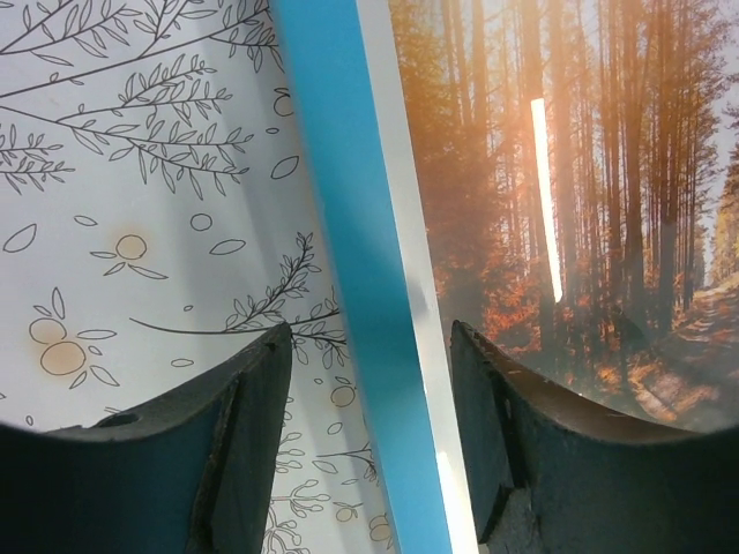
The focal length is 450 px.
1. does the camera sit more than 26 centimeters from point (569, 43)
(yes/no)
no
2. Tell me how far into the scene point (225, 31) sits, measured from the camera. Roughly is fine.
13 centimeters
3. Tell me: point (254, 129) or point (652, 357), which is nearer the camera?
point (254, 129)
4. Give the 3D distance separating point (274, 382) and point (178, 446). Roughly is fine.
6 centimeters
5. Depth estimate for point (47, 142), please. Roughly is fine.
13 centimeters
